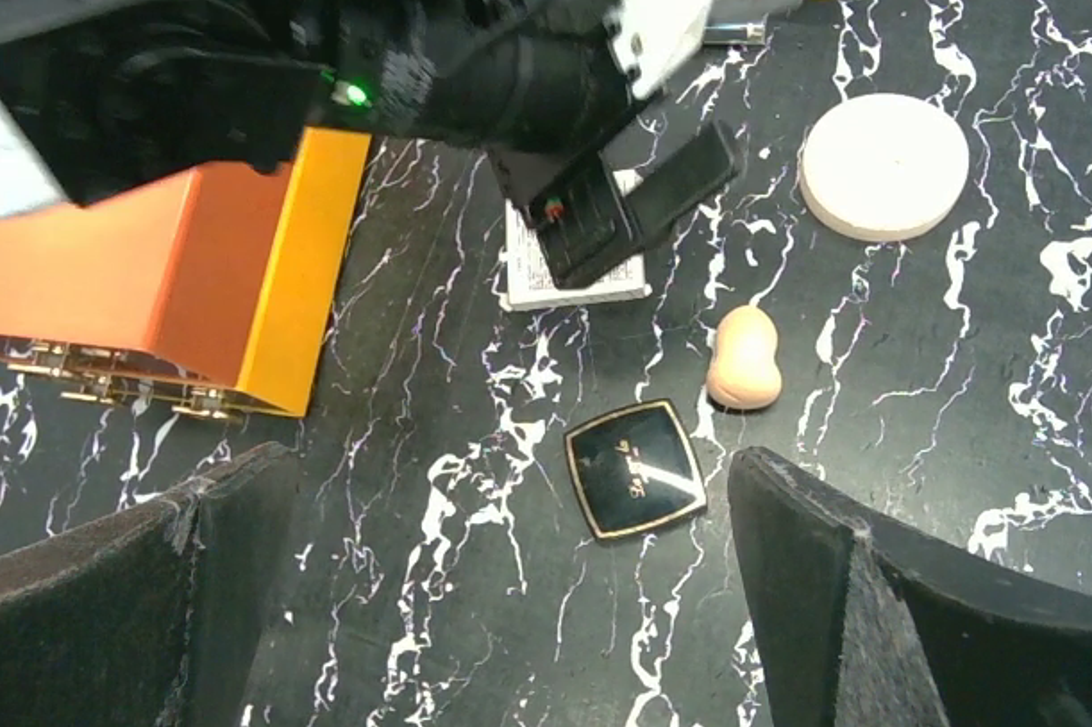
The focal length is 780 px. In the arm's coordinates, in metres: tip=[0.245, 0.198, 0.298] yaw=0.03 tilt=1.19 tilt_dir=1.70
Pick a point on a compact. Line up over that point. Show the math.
Compact: pixel (633, 468)
Where the gripper would land: (655, 559)
Offset right in the picture ≈ -0.008 m
Offset up in the picture ≈ 0.046 m
Picture right, in the arm's axes = (cos(yaw), sin(yaw)) = (cos(0.03), sin(0.03)) = (1.000, 0.030)
Picture up, in the arm's axes = (-sin(yaw), cos(yaw)) = (-0.030, 1.000)
Move = offset right · picture right + offset up · picture up = -0.008 · (1.000, 0.030) + 0.046 · (-0.030, 1.000) = (-0.009, 0.046) m
Target = tip + move = (0.245, 0.198) + (-0.009, 0.046) = (0.236, 0.244) m
Distance to move = √((-0.009)² + 0.046²) = 0.047 m
Lined up already (within 0.02 m)? 0.047 ≥ 0.02, so no
